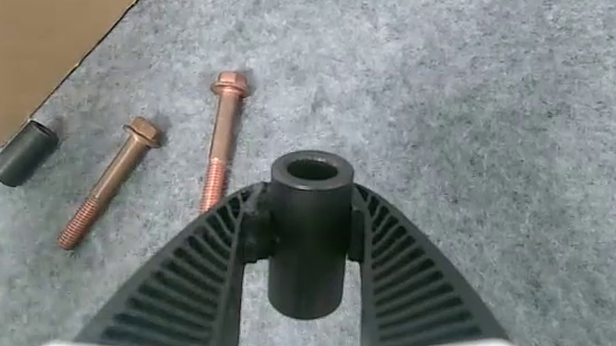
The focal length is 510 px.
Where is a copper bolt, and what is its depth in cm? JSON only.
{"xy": [144, 133], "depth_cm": 26.2}
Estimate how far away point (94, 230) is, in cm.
26.2
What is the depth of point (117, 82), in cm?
29.7
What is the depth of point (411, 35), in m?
0.262
